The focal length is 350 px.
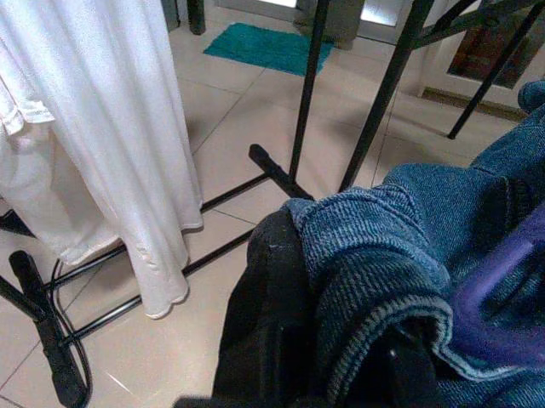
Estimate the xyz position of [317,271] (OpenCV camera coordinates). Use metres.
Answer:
(0.008, 0.012, 0.064)

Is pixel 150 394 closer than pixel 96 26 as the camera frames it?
No

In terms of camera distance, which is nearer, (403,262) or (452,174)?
(403,262)

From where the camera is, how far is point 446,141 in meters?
1.145

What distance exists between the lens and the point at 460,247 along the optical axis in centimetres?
9.8

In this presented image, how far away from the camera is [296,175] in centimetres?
100.4

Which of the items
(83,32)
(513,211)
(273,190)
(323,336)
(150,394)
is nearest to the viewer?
(323,336)

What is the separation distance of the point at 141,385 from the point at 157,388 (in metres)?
0.031

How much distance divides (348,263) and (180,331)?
0.745m

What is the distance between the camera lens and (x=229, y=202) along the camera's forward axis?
37.01 inches

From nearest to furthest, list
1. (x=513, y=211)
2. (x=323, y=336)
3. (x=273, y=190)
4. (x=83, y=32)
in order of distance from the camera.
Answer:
(x=323, y=336) < (x=513, y=211) < (x=83, y=32) < (x=273, y=190)

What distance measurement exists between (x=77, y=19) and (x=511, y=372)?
1.468ft

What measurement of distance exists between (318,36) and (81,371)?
779 millimetres

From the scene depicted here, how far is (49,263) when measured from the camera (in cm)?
77.9

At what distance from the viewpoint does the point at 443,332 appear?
62 mm

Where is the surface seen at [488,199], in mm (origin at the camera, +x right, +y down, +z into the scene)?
(67, -2, 107)

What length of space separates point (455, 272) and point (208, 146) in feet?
3.321

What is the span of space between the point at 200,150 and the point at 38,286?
0.540 m

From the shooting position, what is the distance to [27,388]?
0.637 metres

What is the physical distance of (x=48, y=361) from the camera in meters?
0.668

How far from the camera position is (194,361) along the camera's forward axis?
2.279 feet

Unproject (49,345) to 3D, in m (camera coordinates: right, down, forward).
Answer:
(-0.428, 0.269, 0.652)

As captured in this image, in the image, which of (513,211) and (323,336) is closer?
(323,336)
